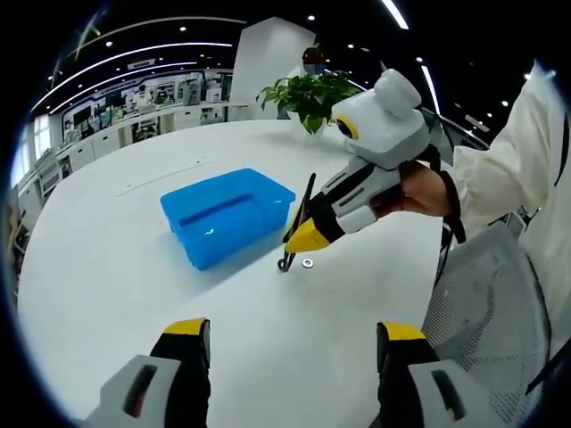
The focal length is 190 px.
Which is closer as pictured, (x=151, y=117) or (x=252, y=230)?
(x=252, y=230)

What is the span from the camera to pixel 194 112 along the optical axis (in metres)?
1.751

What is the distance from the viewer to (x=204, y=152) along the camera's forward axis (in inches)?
19.61

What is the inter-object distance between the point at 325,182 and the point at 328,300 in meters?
0.311

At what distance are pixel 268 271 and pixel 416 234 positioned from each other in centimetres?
32.1

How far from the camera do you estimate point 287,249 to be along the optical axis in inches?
7.69

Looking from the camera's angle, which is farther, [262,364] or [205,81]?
[205,81]

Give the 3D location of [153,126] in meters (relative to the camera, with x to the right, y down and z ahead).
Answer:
(-2.978, -2.174, 2.730)

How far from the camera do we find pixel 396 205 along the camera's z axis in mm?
191

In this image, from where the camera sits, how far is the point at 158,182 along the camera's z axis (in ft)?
1.129

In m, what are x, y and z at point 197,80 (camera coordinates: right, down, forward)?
(-2.656, -4.064, 3.472)

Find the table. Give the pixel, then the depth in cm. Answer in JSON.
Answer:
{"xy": [135, 268], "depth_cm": 18.4}

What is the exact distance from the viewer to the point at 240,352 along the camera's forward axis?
14.8cm

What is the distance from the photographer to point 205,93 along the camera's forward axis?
2211mm

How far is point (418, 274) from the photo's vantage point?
0.260 meters

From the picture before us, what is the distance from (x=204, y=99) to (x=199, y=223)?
316.0cm

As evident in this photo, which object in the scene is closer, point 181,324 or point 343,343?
point 181,324

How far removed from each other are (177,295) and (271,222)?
16.2cm
